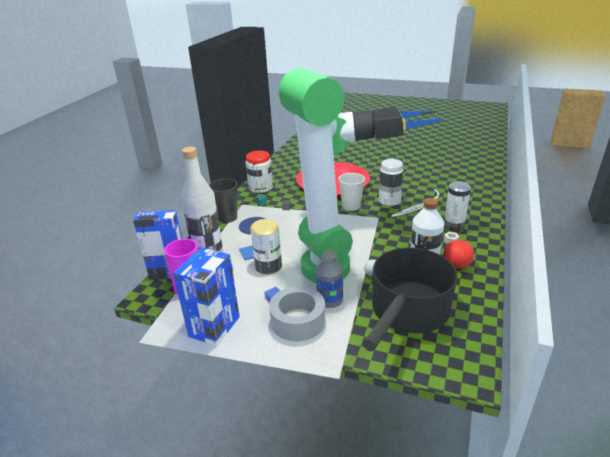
Report the point-to-point distance between the bottle at <428, 228> and the can at <266, 246>. No need to be exact. Tell me briefly.
Looks like 0.4 meters.

What's the front-to-back distance from the can at <266, 246> to the jar at <259, 171>, relative to the camera? No need to be exact. Tell me briefly.
Around 0.4 meters, I think.

So how far away from us is the bottle at <428, 228> in this picture? No need to be exact. Tell me briefly.
Somewhere near 1.0 meters.

Please report the distance between the lens and the cup at <351, 190>. No need to be exact. Tell me briefly.
It's 1.3 meters away.

